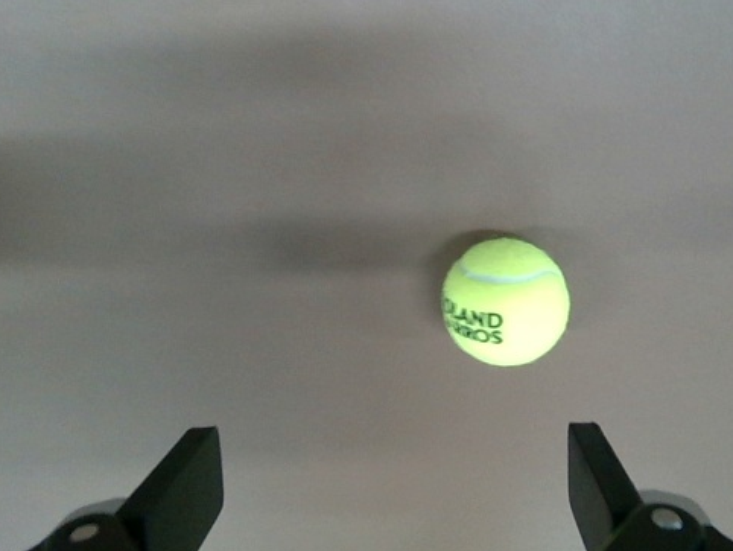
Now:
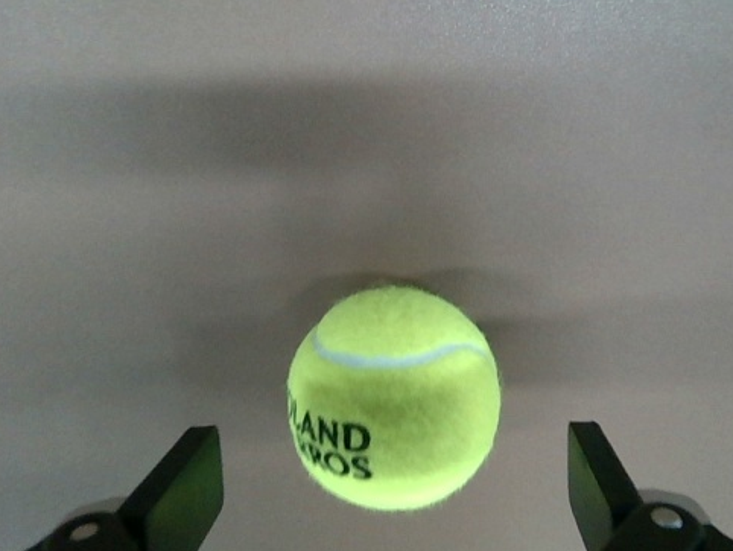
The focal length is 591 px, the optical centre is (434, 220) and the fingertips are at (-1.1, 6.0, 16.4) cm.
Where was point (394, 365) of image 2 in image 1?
[513, 281]
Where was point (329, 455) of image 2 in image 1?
[477, 331]
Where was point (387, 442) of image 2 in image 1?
[511, 323]
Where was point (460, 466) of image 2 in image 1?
[548, 339]
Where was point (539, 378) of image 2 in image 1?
[594, 297]
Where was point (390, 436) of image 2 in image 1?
[512, 319]
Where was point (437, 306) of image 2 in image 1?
[533, 249]
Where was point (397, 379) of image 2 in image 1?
[515, 290]
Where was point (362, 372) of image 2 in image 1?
[496, 285]
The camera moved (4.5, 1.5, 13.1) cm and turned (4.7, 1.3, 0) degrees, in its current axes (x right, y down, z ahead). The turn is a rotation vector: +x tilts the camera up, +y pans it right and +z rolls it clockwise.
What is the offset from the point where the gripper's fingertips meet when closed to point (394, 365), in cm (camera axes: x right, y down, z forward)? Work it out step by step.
Match in image 1: (513, 281)
Lens distortion: small
With the camera's turn undone = (513, 281) rotated by (-4.7, -1.3, 0) degrees = (500, 330)
Disparity in x = 500 - 394 = 106 px
Pixels from centre = 500 - 434 = 66 px
Depth = (focal length * move right - pixels from centre * move ahead) / disparity = (591 * 4.5 - 66 * 13.1) / 106 = (2659.5 - 864.6) / 106 = 1794.9 / 106 = 16.9 cm
Right of the camera = (x - centre x) * depth / focal length = (394 - 434) * 16.9 / 591 = -1.1 cm
Down from the camera = (y - centre y) * depth / focal length = (365 - 220) * 16.9 / 591 = 4.1 cm
From the fingertips = (right, down, depth) - fingertips = (-1.1, 4.1, 16.9) - (-1.1, 6.0, 16.4) = (0.0, -1.9, 0.5) cm
Is that point where the fingertips would close? maybe
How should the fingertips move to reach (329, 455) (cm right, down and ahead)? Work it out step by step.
Match in image 1: (477, 331)
Lens distortion: small
With the camera's turn undone = (477, 331) rotated by (-4.7, -1.3, 0) degrees = (464, 382)
Disparity in x = 464 - 329 = 135 px
Pixels from centre = 464 - 434 = 30 px
Depth = (focal length * move right - pixels from centre * move ahead) / disparity = (591 * 4.5 - 30 * 13.1) / 135 = (2659.5 - 393) / 135 = 2266.5 / 135 = 16.8 cm
Right of the camera = (x - centre x) * depth / focal length = (329 - 434) * 16.8 / 591 = -3.0 cm
Down from the camera = (y - centre y) * depth / focal length = (455 - 220) * 16.8 / 591 = 6.7 cm
From the fingertips = (right, down, depth) - fingertips = (-3.0, 6.7, 16.8) - (-1.1, 6.0, 16.4) = (-1.9, 0.7, 0.4) cm
Is that point where the fingertips would close? yes
